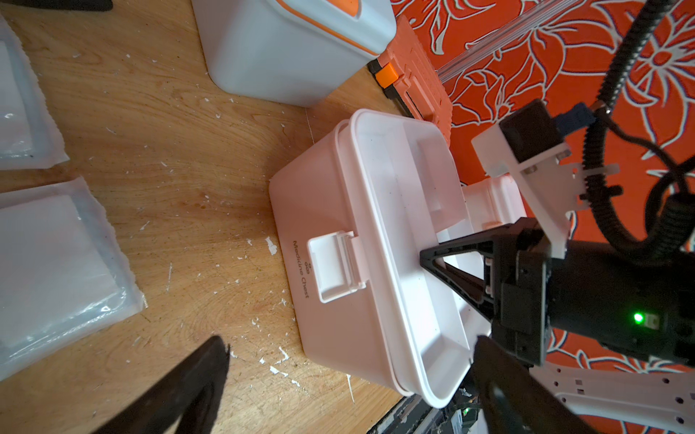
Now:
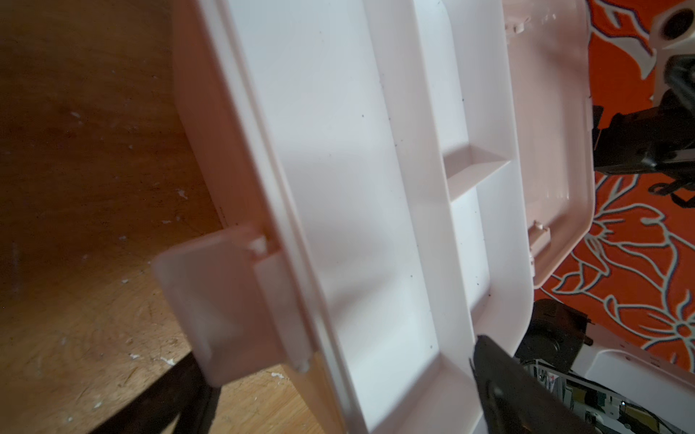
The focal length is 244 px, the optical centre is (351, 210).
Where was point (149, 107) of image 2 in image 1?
[238, 193]
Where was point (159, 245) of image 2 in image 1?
[234, 272]
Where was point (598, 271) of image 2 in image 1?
hidden
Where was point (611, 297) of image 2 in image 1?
[583, 354]
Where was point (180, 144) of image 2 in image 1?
[251, 213]
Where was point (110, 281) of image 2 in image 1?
[208, 291]
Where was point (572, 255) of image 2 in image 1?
hidden
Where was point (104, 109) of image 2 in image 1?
[219, 194]
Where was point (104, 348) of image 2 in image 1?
[199, 335]
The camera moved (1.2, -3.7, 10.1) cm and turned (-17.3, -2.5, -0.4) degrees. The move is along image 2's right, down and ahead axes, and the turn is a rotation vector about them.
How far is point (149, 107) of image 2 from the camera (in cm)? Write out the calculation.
In image 1: (238, 193)
Lens distortion: small
With the camera's turn undone = (238, 193) rotated by (17.3, 2.5, 0.4) degrees = (244, 115)
Parallax in x = 244 - 149 = 95 px
Pixels from centre = 244 - 351 = -107 px
Depth = (focal length * move right - pixels from centre * move ahead) / parallax = (244 * 1.2 - (-107) * 10.1) / 95 = (292.8 - (-1080.7)) / 95 = 1373.5 / 95 = 14.5 cm
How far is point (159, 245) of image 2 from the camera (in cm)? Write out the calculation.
In image 1: (234, 272)
Lens distortion: small
With the camera's turn undone = (234, 272) rotated by (17.3, 2.5, 0.4) degrees = (250, 196)
Parallax in x = 250 - 159 = 91 px
Pixels from centre = 250 - 351 = -101 px
Depth = (focal length * move right - pixels from centre * move ahead) / parallax = (244 * 1.2 - (-101) * 10.1) / 91 = (292.8 - (-1020.1)) / 91 = 1312.9 / 91 = 14.4 cm
